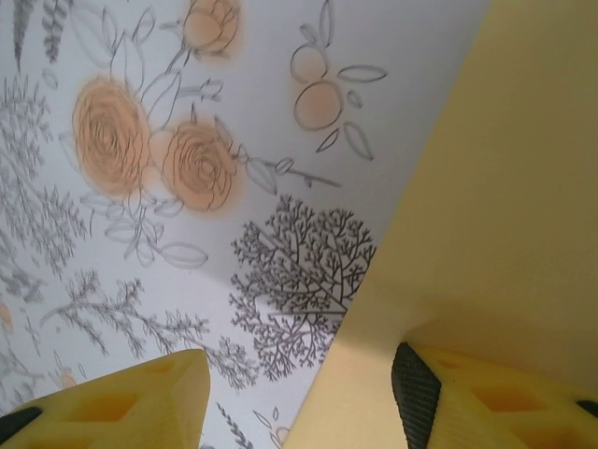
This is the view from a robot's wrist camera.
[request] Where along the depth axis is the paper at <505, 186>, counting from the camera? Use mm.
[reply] 74 mm
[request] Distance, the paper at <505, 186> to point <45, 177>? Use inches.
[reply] 6.5 in
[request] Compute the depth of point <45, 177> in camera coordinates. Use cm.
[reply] 14.9 cm
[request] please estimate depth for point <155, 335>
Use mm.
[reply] 138 mm
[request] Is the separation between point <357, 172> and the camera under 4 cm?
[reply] no
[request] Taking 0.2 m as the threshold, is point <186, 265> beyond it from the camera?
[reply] no
